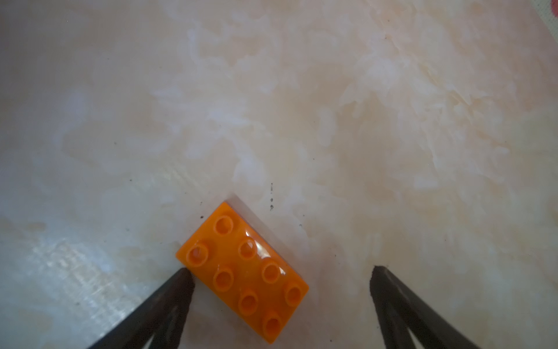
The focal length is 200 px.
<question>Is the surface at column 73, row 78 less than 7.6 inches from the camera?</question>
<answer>Yes.</answer>
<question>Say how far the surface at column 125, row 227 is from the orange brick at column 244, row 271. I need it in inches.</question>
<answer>2.5 inches.</answer>
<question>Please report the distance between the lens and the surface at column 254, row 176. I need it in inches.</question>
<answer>4.6 inches.</answer>
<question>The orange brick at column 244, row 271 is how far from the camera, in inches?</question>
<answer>3.6 inches.</answer>
